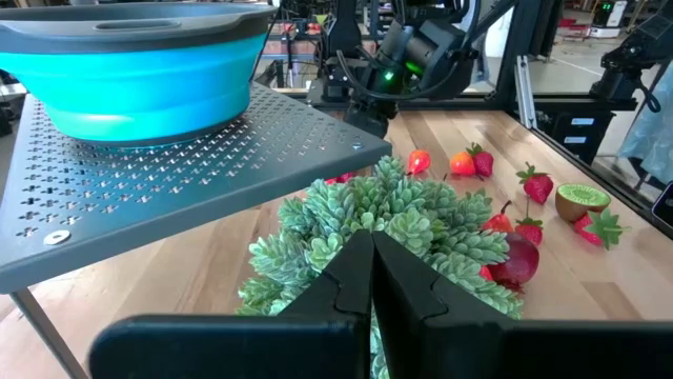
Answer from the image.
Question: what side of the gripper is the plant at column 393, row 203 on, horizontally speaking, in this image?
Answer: Right

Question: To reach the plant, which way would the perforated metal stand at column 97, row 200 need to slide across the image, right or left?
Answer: Right

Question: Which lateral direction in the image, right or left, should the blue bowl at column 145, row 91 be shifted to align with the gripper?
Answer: Right

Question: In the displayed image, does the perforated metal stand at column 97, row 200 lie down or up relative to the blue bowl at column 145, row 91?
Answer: Down

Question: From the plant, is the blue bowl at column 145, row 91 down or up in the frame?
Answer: Up

